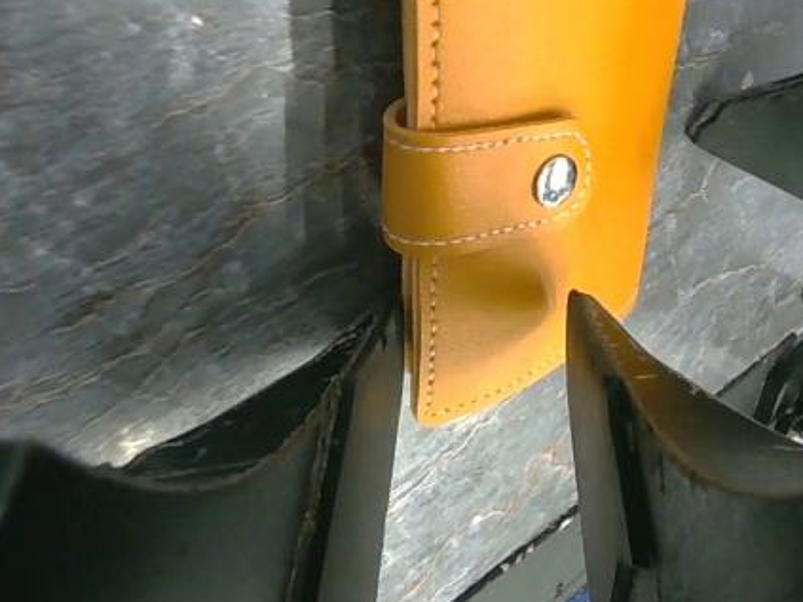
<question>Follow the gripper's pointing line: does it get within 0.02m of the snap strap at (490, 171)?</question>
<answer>no</answer>
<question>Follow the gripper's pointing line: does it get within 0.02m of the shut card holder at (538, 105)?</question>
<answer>no</answer>
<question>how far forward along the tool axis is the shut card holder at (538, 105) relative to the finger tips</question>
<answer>17mm</answer>
